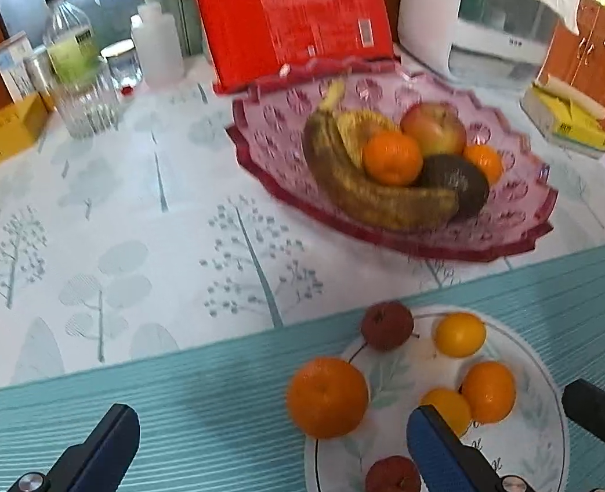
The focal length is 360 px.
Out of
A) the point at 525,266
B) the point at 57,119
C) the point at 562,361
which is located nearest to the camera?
the point at 562,361

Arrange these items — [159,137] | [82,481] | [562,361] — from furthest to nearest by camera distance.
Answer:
[159,137], [562,361], [82,481]

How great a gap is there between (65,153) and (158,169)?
0.16 meters

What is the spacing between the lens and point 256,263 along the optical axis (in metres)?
0.27

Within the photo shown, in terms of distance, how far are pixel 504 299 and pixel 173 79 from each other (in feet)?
1.62

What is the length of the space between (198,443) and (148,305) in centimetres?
10.7

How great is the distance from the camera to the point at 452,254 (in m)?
0.19

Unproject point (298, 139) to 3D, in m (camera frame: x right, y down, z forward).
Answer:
(-0.002, -0.100, 0.324)

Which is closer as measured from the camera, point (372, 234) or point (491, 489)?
point (491, 489)

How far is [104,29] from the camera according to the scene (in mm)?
419

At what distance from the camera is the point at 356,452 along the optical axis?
18.4 centimetres

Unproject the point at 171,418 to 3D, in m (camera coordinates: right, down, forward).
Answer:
(-0.081, 0.105, 0.190)

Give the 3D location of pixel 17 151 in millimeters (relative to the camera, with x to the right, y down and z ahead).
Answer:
(-391, -157, 375)

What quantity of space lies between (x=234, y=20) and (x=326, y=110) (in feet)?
0.70

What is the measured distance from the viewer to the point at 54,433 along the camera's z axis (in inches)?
6.82

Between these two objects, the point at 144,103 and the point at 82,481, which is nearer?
the point at 82,481

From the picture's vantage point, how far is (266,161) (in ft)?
0.86

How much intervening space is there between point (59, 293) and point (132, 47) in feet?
1.25

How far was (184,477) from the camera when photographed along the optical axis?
16.8cm

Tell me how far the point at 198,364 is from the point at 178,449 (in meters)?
0.06

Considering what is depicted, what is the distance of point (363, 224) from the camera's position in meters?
0.27

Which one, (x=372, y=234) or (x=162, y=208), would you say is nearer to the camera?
(x=372, y=234)

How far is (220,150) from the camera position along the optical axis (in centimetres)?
35.2
